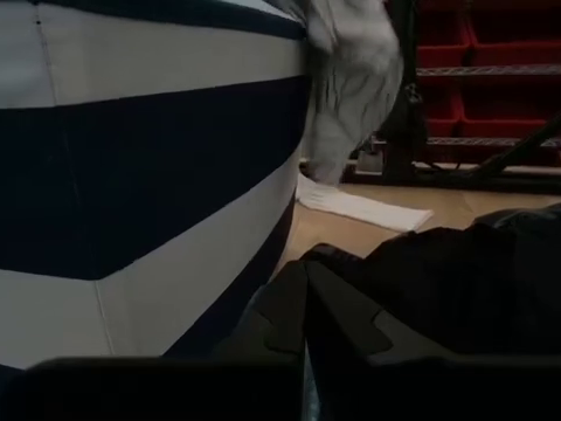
Input: depth of the spot at pixel x=494, y=144
(Unit: m) Round it. Leave out the unit.
Output: 1.8
Input: Is the distance from the camera to the spot at pixel x=390, y=285 greater than the distance to the spot at pixel x=484, y=85? (yes/no)
Output: no
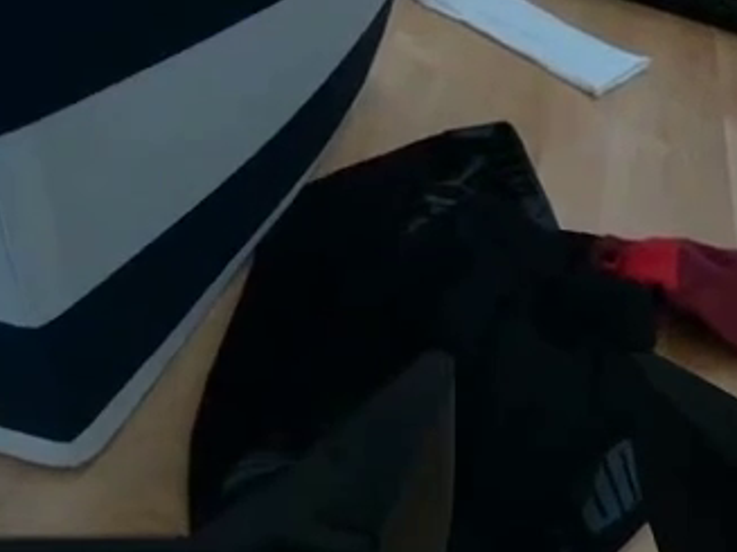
Input: depth of the spot at pixel x=472, y=242
(Unit: m) Round it. Leave out the unit.
Output: 0.4
Input: Is the distance from the camera to the spot at pixel x=77, y=57 greater than the distance to the spot at pixel x=643, y=343? (yes/no)
Output: no
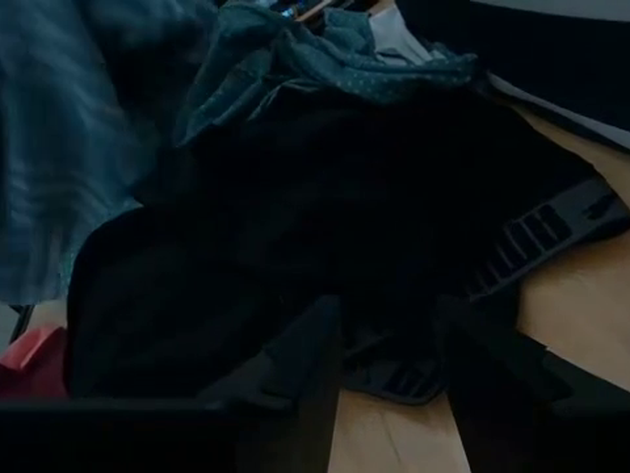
Input: depth of the spot at pixel x=22, y=34
(Unit: m) Round it. Leave out the unit.
Output: 0.3
